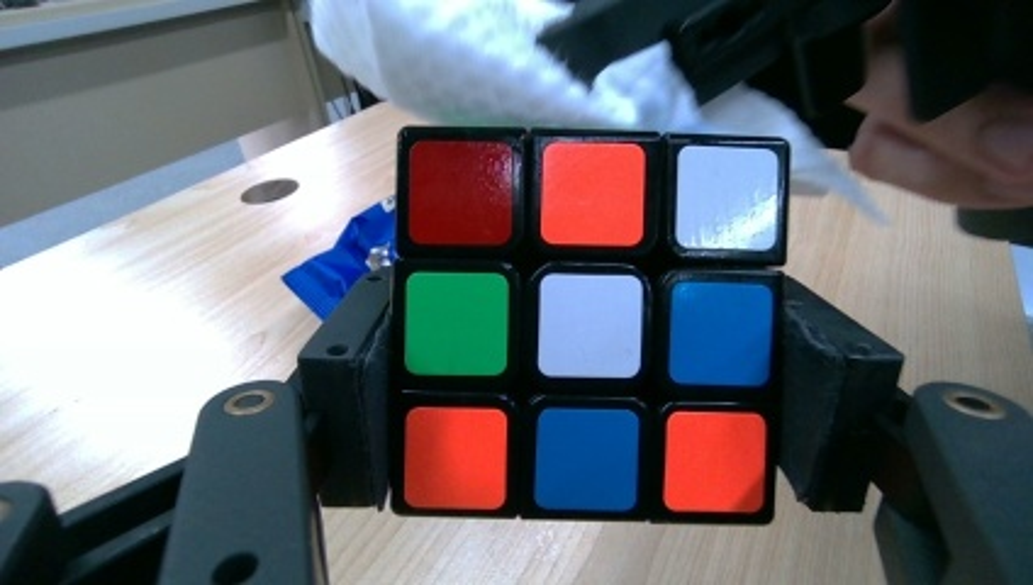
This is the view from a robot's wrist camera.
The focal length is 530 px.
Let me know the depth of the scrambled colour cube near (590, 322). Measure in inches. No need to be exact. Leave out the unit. 3
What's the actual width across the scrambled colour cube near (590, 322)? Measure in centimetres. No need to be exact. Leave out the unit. 6
